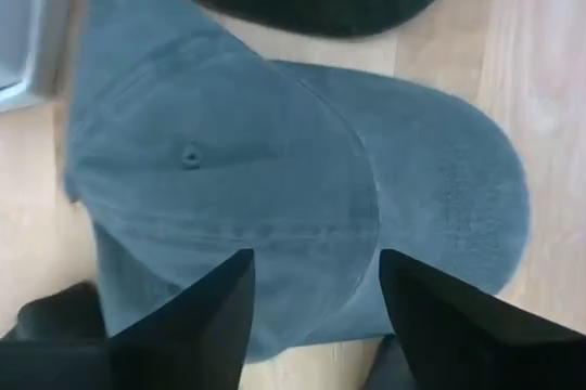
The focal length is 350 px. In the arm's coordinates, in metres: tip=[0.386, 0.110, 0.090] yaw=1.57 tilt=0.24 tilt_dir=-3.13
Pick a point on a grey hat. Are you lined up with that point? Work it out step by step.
Grey hat: pixel (315, 164)
Going straight down, the gripper lands at: (307, 241)
Error right in the picture ≈ 0.002 m
Error up in the picture ≈ 0.029 m
Picture right, in the arm's axes = (cos(yaw), sin(yaw)) = (cos(1.57), sin(1.57)) = (0.001, 1.000)
Picture up, in the arm's axes = (-sin(yaw), cos(yaw)) = (-1.000, 0.001)
Move = error right × picture right + error up × picture up = 0.002 × (0.001, 1.000) + 0.029 × (-1.000, 0.001) = (-0.029, 0.002) m
New position = tip + move = (0.386, 0.110) + (-0.029, 0.002) = (0.357, 0.112) m
Length of the move = √((-0.029)² + 0.002²) = 0.029 m
Lined up (within 0.02 m)? 0.029 ≥ 0.02, so no
